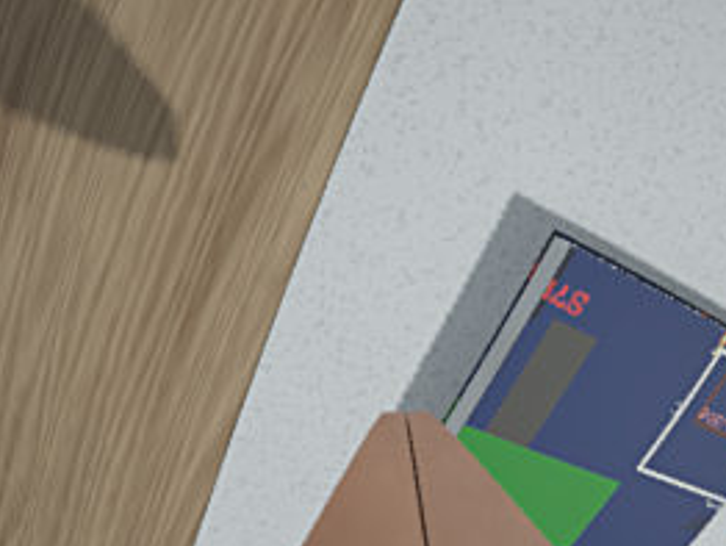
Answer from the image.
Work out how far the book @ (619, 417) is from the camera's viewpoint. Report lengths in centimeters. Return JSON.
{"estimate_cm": 24.5}
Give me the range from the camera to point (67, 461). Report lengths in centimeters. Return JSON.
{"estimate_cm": 28.1}
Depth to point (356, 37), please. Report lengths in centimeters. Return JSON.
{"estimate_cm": 21.9}
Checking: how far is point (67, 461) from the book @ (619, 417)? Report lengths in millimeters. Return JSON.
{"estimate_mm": 258}
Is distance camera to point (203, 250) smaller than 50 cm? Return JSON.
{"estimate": true}
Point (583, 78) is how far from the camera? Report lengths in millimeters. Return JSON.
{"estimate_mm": 222}
